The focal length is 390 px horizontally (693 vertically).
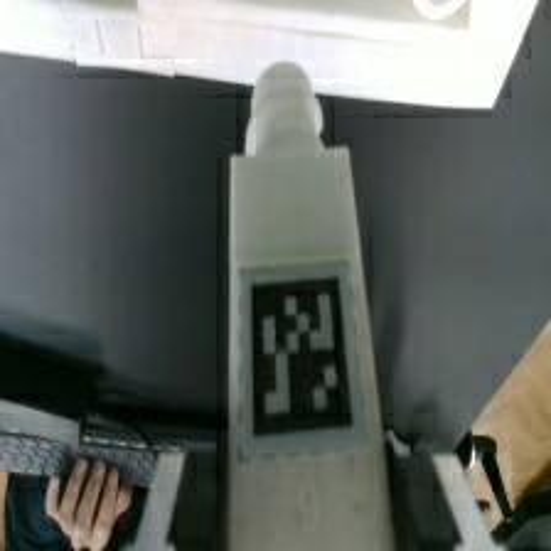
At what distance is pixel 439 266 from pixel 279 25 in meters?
0.207

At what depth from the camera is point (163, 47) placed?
19.6cm

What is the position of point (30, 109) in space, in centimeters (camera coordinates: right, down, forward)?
(-16.3, -6.0, 25.5)

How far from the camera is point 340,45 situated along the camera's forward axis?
0.194 metres

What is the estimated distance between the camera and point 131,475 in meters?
0.532

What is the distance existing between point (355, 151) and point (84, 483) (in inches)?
17.01

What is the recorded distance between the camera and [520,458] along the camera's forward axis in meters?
2.480

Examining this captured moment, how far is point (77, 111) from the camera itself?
25.6cm

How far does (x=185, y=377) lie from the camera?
17.42 inches

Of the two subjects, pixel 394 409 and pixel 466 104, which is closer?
pixel 466 104

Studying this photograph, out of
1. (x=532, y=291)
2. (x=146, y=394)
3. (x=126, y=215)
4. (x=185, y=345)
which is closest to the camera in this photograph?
(x=126, y=215)

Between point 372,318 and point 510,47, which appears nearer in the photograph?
point 510,47

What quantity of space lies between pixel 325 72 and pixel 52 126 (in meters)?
0.187

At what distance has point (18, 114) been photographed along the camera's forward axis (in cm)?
25.7

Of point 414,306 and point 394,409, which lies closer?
point 414,306

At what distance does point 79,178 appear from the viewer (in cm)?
28.7

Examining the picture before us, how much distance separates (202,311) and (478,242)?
0.244 m

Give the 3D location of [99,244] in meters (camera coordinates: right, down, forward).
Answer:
(-0.150, -0.012, 0.326)

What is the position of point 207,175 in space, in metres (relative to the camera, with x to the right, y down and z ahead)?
(-0.052, -0.039, 0.283)

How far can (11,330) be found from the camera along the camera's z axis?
0.395m

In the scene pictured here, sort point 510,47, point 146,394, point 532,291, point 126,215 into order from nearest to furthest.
point 510,47 → point 126,215 → point 532,291 → point 146,394

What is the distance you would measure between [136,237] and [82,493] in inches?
11.27

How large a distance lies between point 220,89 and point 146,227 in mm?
107
